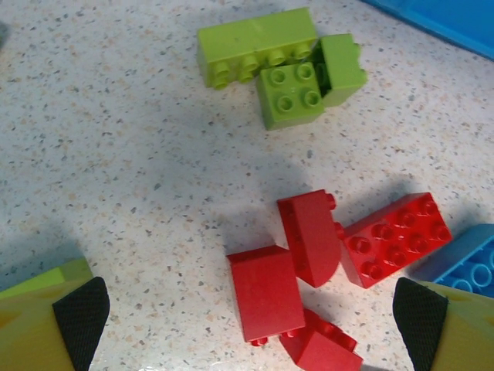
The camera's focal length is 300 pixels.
Query: Looking at the picture, what's the actual width of the square green brick at x=289, y=93?
Result: Best guess: 3.5 cm.
Query: Estimate how far from the lens the smooth-sided block at x=263, y=272 is.
Result: Roughly 14.7 cm.
Query: Estimate the real-world distance between the long yellow-green brick at x=234, y=49 and the smooth-sided block at x=263, y=272.
Result: Just about 11.5 cm.
